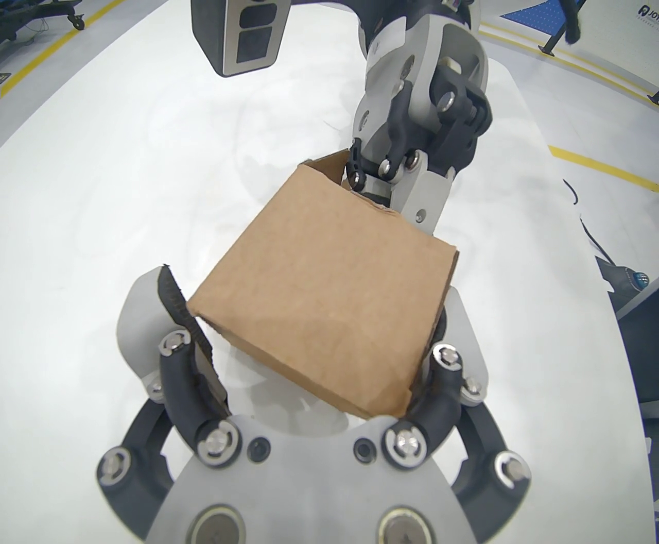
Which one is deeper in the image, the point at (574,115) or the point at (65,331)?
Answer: point at (574,115)
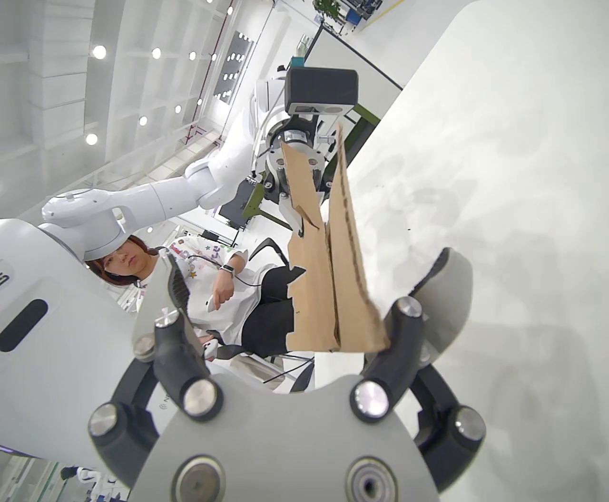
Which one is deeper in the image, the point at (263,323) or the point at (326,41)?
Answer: point at (326,41)
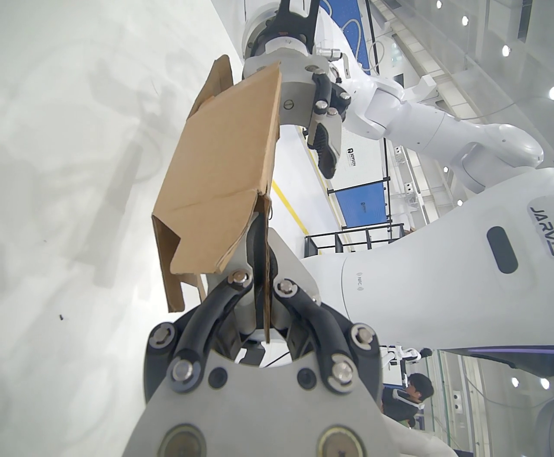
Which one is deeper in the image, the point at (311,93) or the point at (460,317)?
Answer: point at (460,317)
